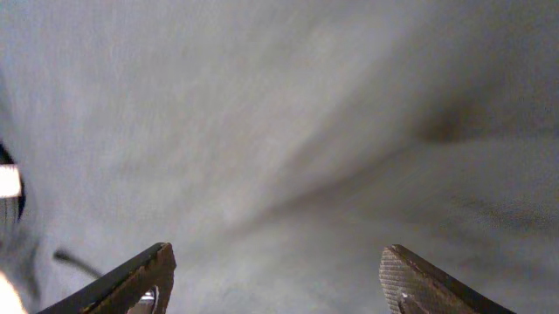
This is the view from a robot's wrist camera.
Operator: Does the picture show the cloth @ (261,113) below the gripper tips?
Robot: No
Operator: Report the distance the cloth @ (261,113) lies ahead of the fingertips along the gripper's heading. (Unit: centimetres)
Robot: About 8.7cm
